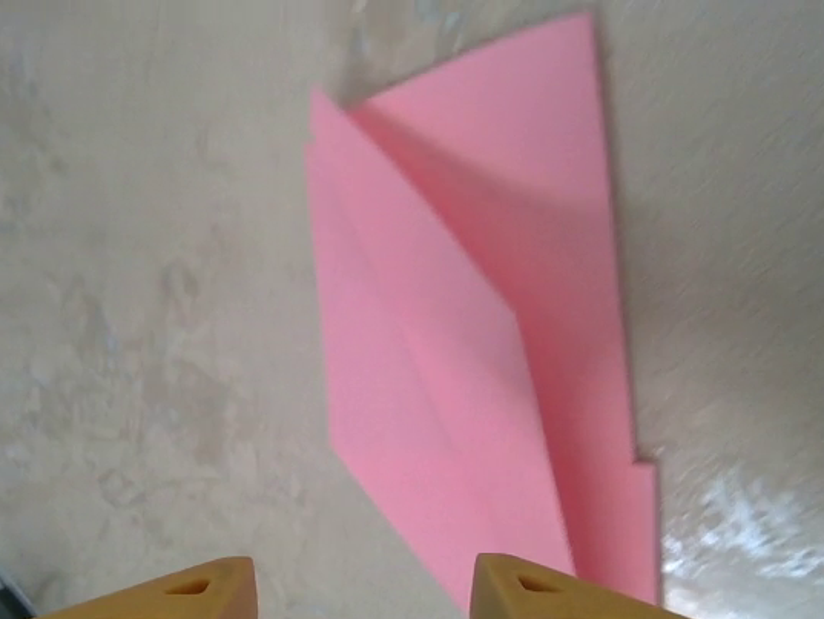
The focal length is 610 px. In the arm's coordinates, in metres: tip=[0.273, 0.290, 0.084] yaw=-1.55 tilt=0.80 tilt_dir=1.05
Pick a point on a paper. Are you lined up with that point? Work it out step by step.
Paper: at (479, 395)
Going straight down, the gripper lands at: (567, 482)
Gap right in the image ≈ -0.026 m
Gap up in the image ≈ 0.020 m
Image right, in the arm's axes = (cos(yaw), sin(yaw)) = (cos(-1.55), sin(-1.55)) = (0.021, -1.000)
Image up, in the arm's axes = (-sin(yaw), cos(yaw)) = (1.000, 0.021)
Move = gap right × image right + gap up × image up = -0.026 × (0.021, -1.000) + 0.020 × (1.000, 0.021) = (0.019, 0.026) m
Target = tip + move = (0.273, 0.290) + (0.019, 0.026) = (0.292, 0.316) m
Distance to move = √(0.019² + 0.026²) = 0.032 m
Lined up (within 0.02 m)? 0.032 ≥ 0.02, so no
